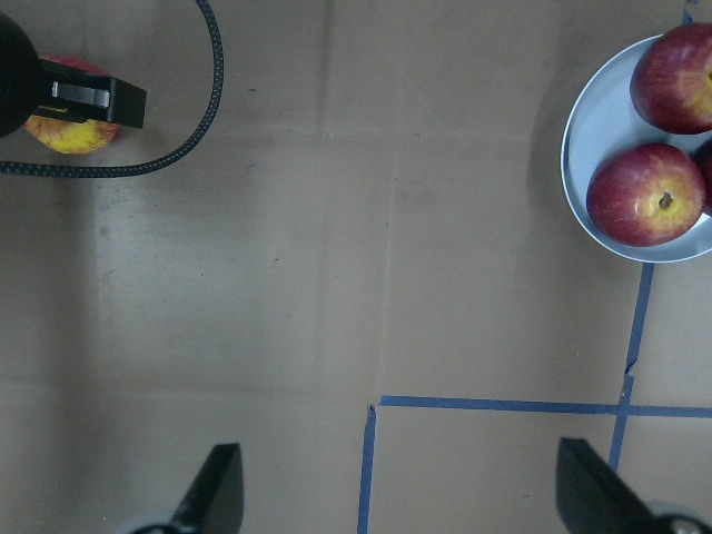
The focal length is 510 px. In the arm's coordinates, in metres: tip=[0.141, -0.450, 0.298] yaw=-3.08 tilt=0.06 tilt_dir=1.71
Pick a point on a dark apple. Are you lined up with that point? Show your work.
Dark apple: pixel (646, 191)
Going straight down, the gripper lands at: (371, 283)
Offset right in the image ≈ 0.200 m
Offset up in the image ≈ 0.078 m
Image right, in the arm's axes = (cos(yaw), sin(yaw)) = (cos(-3.08), sin(-3.08)) = (-0.998, -0.062)
Image up, in the arm's axes = (-sin(yaw), cos(yaw)) = (0.062, -0.998)
Move = offset right × image right + offset up × image up = 0.200 × (-0.998, -0.062) + 0.078 × (0.062, -0.998) = (-0.195, -0.090) m
Target = tip + move = (0.141, -0.450) + (-0.195, -0.090) = (-0.054, -0.540) m
Distance to move = √((-0.195)² + (-0.090)²) = 0.215 m
Lined up (within 0.02 m)? 0.215 ≥ 0.02, so no
